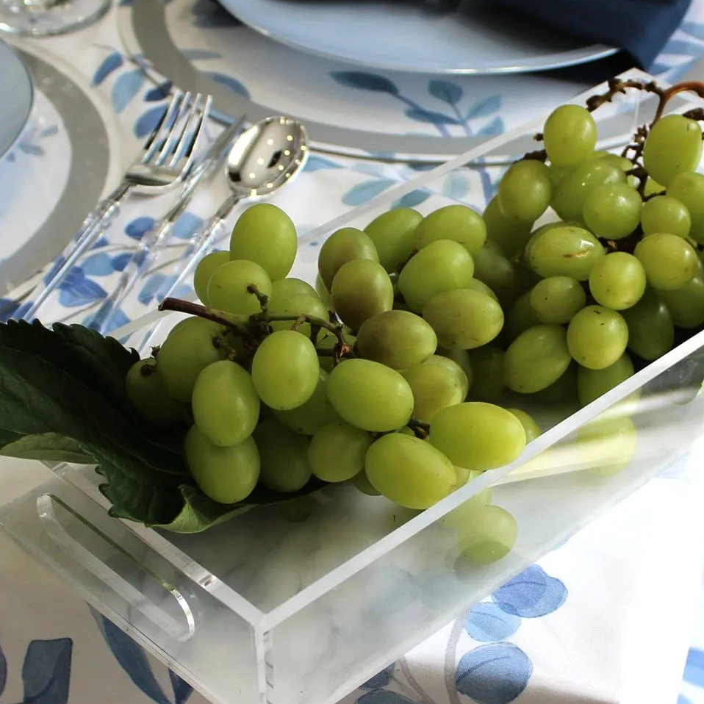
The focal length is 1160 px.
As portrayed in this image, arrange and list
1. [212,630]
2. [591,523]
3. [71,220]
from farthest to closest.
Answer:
[71,220]
[591,523]
[212,630]

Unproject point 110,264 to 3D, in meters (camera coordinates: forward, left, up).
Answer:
(0.61, 0.12, 0.04)

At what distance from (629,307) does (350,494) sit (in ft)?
0.48

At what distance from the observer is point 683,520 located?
0.48 m

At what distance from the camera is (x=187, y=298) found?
55cm

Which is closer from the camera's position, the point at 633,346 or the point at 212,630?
the point at 212,630

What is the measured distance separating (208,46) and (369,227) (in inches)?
13.1

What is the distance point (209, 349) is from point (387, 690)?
140mm

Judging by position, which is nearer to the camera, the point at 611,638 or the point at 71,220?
the point at 611,638

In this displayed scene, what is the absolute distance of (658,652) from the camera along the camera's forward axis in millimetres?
444

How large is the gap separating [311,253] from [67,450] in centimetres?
18

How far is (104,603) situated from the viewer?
0.41 metres

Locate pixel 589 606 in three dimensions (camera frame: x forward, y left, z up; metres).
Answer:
(0.44, -0.09, -0.10)

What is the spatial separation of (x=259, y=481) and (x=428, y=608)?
76 mm

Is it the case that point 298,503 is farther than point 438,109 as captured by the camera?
No

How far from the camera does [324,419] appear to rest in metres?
0.42

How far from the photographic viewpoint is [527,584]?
1.47ft

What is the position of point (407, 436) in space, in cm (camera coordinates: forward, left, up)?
(41, -2, -3)

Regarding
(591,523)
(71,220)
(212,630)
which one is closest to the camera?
(212,630)

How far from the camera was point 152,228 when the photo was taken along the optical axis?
0.63 meters

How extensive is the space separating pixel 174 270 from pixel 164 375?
184 millimetres

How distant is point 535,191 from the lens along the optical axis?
529mm

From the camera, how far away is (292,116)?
726 millimetres
